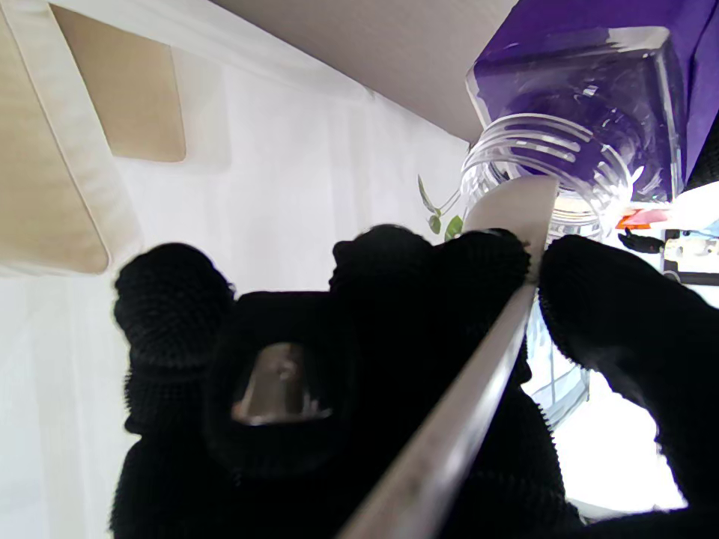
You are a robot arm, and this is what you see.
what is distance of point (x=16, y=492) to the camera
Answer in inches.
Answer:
10.2 in, roughly.
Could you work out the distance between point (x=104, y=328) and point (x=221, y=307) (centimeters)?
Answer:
Somewhere around 29.8 cm.
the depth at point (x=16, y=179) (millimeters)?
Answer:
I'd say 280 mm.
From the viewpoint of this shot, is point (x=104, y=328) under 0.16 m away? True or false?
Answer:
False
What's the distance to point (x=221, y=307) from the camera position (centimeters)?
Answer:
Roughly 7.1 cm.
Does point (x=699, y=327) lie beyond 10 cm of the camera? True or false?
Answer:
False
